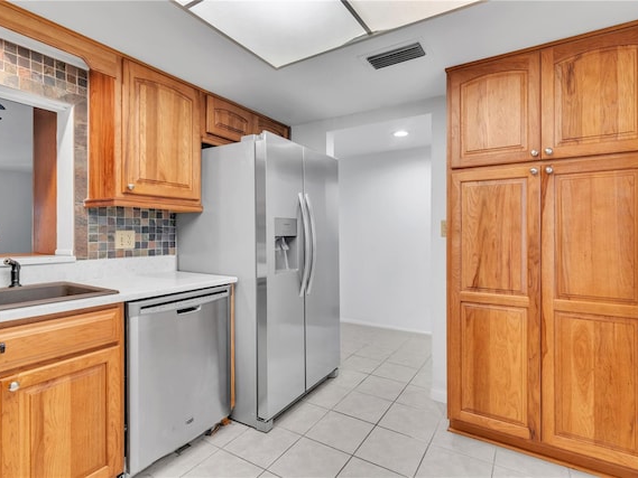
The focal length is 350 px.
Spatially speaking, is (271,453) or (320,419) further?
(320,419)

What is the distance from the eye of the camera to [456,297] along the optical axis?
205 centimetres

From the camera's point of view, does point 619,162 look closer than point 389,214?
Yes

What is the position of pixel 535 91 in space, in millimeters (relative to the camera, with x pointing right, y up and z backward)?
(1149, 785, -1814)

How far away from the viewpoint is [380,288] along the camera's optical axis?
4.40 meters

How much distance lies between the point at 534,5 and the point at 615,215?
1.04 m

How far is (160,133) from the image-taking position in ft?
6.96

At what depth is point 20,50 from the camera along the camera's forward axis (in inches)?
70.4

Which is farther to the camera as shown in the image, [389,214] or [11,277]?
[389,214]

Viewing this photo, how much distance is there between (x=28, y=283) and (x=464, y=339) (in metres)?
2.40

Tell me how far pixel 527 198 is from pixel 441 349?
4.04ft

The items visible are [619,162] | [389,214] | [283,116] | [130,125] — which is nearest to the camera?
[619,162]

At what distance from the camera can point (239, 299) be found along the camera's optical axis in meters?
2.19

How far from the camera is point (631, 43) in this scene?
5.27 ft

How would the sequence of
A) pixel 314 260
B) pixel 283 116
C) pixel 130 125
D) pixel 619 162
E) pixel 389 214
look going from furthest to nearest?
pixel 389 214 > pixel 283 116 > pixel 314 260 > pixel 130 125 > pixel 619 162

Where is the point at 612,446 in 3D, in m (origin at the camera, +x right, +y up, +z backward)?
(1.42, -1.00, -1.65)

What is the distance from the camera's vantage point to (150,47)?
1849mm

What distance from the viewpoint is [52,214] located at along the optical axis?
6.76 feet

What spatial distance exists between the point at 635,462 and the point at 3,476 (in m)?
2.65

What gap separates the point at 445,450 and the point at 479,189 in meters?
1.47

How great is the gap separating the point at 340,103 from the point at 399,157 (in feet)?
5.77

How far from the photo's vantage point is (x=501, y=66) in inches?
75.0

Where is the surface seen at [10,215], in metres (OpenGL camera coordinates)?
(-1.76, 0.13, -2.02)
